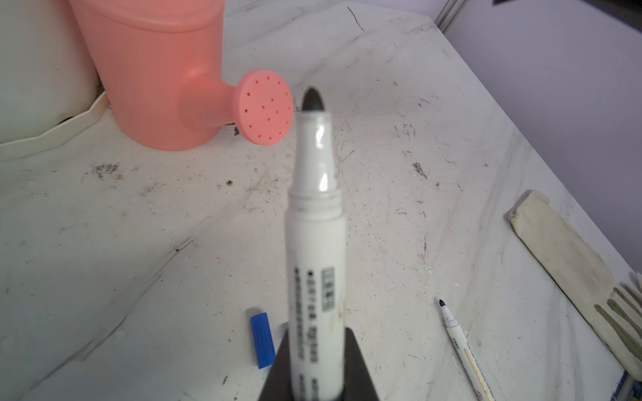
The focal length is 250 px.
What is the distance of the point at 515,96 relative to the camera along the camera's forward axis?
0.579 meters

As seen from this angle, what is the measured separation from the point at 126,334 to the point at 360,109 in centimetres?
35.1

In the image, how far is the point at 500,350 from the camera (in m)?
0.275

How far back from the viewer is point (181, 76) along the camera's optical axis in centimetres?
18.7

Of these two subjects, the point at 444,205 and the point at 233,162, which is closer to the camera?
the point at 233,162

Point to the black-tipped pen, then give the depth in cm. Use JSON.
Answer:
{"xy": [314, 231], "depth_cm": 5.1}

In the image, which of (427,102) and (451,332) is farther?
(427,102)

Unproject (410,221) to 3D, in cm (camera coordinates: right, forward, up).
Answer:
(10.9, 31.3, -2.3)

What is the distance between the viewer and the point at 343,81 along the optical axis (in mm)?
394

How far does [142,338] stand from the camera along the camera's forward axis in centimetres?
17.7

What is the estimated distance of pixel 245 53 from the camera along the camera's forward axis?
1.124ft

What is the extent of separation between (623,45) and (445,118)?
32.4 cm

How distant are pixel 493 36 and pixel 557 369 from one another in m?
0.630

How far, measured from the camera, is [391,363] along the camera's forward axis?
22.8 cm

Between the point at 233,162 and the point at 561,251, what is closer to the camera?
the point at 233,162

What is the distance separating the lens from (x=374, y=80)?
42.7cm

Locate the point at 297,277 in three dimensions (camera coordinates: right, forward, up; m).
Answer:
(-0.005, 0.054, -0.015)
